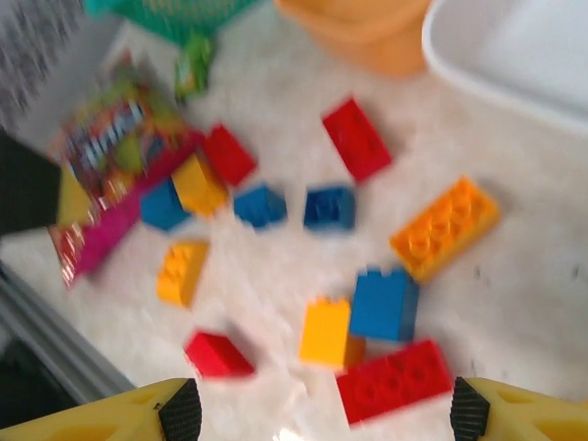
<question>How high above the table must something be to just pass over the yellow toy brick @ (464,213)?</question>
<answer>22 millimetres</answer>
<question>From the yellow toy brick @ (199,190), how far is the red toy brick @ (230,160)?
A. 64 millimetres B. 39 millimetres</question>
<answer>B</answer>
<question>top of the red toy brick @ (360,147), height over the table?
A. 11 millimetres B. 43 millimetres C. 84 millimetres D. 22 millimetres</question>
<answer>D</answer>
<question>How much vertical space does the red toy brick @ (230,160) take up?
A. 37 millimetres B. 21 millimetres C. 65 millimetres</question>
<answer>B</answer>
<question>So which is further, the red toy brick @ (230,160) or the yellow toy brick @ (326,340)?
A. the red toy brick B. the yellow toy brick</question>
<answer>A</answer>
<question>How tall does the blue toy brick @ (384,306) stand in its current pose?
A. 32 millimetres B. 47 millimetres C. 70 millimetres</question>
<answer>A</answer>
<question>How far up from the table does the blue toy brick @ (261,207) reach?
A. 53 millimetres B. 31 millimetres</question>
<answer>B</answer>
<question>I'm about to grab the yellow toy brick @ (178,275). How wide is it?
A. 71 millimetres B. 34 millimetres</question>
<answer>B</answer>
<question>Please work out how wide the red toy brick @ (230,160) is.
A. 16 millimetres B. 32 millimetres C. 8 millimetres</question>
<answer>B</answer>
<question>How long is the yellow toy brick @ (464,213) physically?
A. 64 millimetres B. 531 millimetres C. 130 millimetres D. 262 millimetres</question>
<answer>A</answer>
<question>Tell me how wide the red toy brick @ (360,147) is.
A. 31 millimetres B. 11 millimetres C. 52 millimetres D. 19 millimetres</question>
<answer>A</answer>
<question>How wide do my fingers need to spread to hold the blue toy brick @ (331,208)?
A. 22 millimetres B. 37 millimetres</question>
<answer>B</answer>
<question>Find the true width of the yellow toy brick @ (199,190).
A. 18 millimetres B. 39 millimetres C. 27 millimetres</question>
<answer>B</answer>
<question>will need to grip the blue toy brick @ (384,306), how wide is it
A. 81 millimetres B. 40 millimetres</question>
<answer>B</answer>
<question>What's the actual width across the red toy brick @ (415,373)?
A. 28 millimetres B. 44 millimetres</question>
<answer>A</answer>
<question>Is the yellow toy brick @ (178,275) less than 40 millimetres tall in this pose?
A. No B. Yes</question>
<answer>B</answer>
